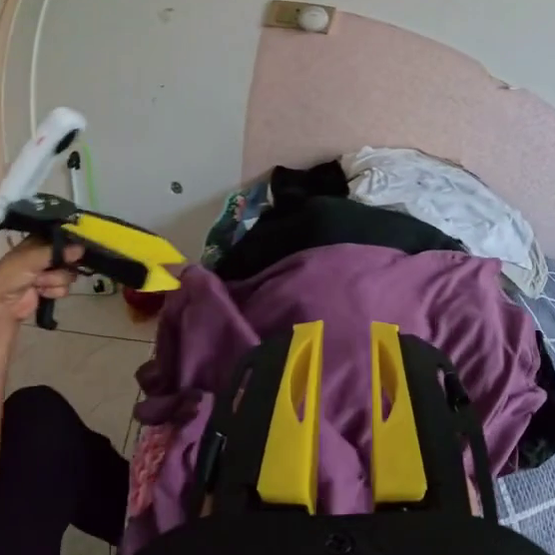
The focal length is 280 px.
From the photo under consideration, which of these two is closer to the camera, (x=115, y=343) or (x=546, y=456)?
(x=546, y=456)

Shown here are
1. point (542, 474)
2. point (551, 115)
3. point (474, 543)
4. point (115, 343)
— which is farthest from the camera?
point (115, 343)

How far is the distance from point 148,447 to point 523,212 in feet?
4.61

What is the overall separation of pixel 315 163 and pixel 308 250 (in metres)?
0.69

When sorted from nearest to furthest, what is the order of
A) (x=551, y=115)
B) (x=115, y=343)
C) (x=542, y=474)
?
(x=542, y=474) → (x=551, y=115) → (x=115, y=343)

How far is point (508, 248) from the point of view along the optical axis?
56.3cm

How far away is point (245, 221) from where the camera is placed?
2.449 ft

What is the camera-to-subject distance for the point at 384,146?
33.49 inches

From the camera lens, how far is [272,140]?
90.3 cm

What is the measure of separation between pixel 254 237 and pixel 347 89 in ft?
2.17

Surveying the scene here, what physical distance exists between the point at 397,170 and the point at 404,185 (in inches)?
3.11

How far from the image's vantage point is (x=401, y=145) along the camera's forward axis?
83.7 centimetres

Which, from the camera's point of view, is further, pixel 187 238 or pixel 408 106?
pixel 187 238

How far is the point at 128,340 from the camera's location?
44.70 inches

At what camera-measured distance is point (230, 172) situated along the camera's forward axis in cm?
99.2

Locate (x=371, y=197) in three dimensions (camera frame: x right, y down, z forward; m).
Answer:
(0.208, -0.191, 0.614)

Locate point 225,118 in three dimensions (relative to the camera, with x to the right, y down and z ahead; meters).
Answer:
(-0.196, -0.523, 0.878)

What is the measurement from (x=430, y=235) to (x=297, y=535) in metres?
0.48

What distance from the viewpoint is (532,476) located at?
0.800 feet

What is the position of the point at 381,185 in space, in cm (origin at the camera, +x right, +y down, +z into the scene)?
(24.0, -23.2, 63.7)

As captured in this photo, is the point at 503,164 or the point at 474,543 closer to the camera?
the point at 474,543

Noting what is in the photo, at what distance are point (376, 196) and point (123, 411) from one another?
1069 mm

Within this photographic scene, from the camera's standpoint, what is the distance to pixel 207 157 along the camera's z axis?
0.97 metres
